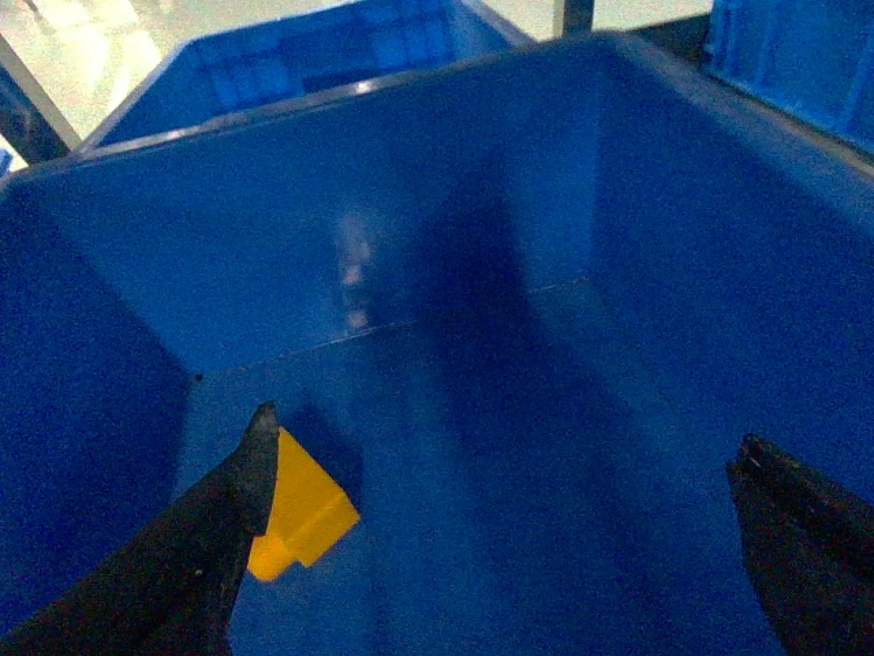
- If I crop the image to keep only what lies left of the gripper, will the yellow block at pixel (314, 513) still be in the crop?
Options: yes | no
- yes
- Were the yellow block at pixel (314, 513) moved across to the gripper's other side, would it appear right of the gripper in the image?
Options: yes | no
- yes
